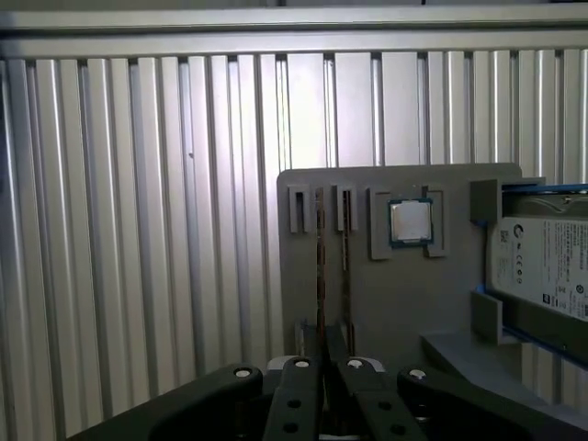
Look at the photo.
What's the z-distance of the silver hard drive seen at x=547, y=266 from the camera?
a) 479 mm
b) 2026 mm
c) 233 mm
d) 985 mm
c) 233 mm
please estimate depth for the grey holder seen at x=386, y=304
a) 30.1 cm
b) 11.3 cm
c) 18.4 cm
a) 30.1 cm
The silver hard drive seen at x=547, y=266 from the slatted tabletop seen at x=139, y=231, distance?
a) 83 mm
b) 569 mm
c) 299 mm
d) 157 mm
c) 299 mm
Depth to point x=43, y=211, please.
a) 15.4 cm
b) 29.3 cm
b) 29.3 cm
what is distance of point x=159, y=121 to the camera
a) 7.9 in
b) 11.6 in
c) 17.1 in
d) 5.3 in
b) 11.6 in
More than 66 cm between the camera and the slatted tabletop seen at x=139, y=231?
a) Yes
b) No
b) No
